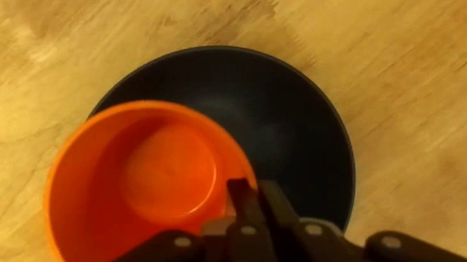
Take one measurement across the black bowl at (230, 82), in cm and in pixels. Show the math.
Actual size ≈ 13.7 cm
Edge pixels: (141, 66), (354, 169)
Size in pixels = √((354 − 141)² + (169 − 66)²) = 237 px
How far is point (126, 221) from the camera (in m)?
0.227
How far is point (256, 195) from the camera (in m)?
0.155
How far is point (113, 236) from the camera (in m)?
0.216
